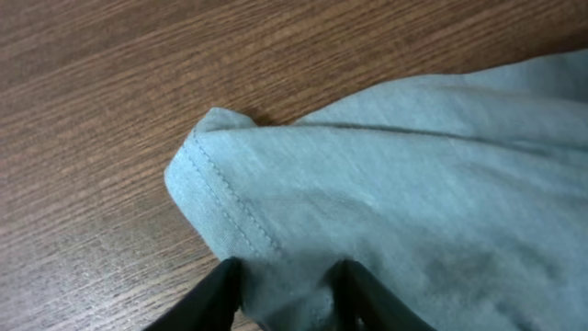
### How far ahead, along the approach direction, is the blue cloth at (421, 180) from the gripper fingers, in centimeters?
1.7 centimeters

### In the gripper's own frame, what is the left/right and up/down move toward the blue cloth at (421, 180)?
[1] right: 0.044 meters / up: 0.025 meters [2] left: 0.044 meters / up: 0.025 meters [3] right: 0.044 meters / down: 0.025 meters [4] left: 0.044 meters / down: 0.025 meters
[1] right: 0.044 meters / up: 0.025 meters

